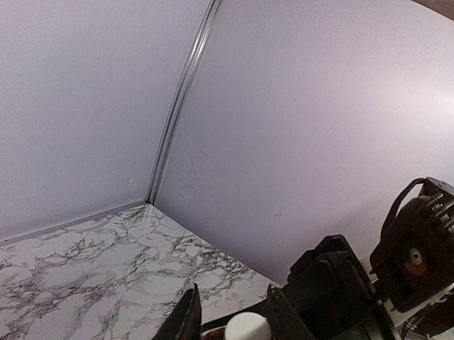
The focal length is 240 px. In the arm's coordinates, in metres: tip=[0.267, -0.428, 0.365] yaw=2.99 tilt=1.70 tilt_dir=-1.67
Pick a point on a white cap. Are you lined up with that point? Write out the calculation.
White cap: pixel (246, 326)
Where the gripper would land if lowered vertically: below the picture
Error right in the picture: about 0.001 m
Error up in the picture: about -0.021 m, ignoring height (the point only appears above the landing spot because of the viewpoint)
Picture right, in the arm's axes = (cos(yaw), sin(yaw)) = (cos(2.99), sin(2.99)) = (-0.989, 0.151)
Picture up, in the arm's axes = (-sin(yaw), cos(yaw)) = (-0.151, -0.989)
Move = error right * picture right + error up * picture up = 0.001 * (-0.989, 0.151) + (-0.021) * (-0.151, -0.989) = (0.002, 0.021) m
New position = tip + move = (0.267, -0.428) + (0.002, 0.021) = (0.269, -0.407) m
Length of the move = sqrt(0.002^2 + 0.021^2) = 0.021 m
Lined up (within 0.02 m)? 0.021 >= 0.02, so no
